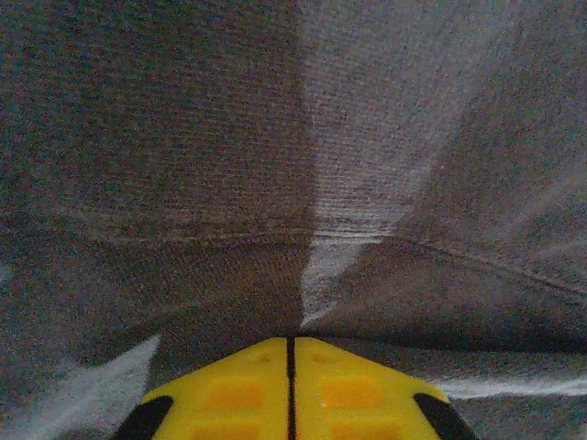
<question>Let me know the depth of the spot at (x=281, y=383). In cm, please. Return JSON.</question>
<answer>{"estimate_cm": 6.7}</answer>
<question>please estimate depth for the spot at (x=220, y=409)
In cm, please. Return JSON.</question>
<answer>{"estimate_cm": 6.0}</answer>
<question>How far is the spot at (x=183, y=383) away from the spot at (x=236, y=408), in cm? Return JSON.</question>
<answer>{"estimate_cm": 1.3}</answer>
